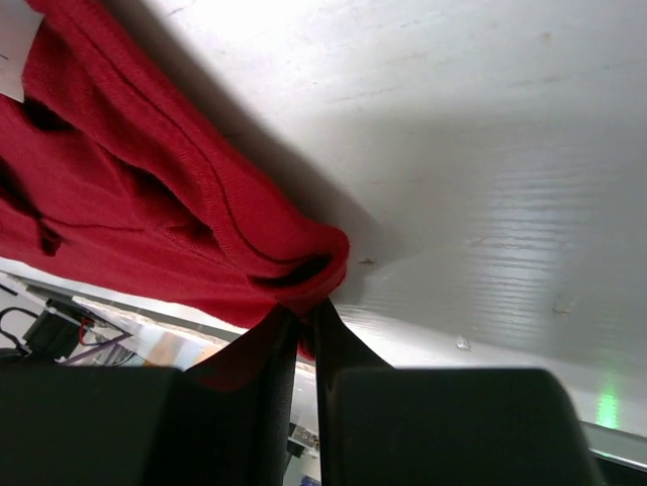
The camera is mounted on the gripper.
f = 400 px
Input: Tell me the distance between the camera and point (116, 170). I need it in m. Tell me briefly.
Output: From the lens, point (116, 170) is about 0.106 m away.
Input: depth of point (243, 318)
I need it in m. Answer in a sentence.
Output: The distance between the camera and point (243, 318) comes out to 0.174 m.
Input: Which of point (359, 77) and point (472, 225) is at the greater distance from the camera? Answer in a sentence.
Output: Between point (359, 77) and point (472, 225), the object deeper in the scene is point (472, 225).
Input: How far from the camera would you say point (494, 169) is in m? Tell me briefly.
Output: In camera coordinates, point (494, 169) has a depth of 0.070 m.
Input: need distance point (116, 170) to point (361, 229)
I need it in m. Answer in a sentence.
Output: In the real scene, point (116, 170) and point (361, 229) are separated by 0.068 m, point to point.
Input: how far away is point (380, 189) from the camera in this shot
I need it in m. Tell me briefly.
Output: Point (380, 189) is at a depth of 0.086 m.
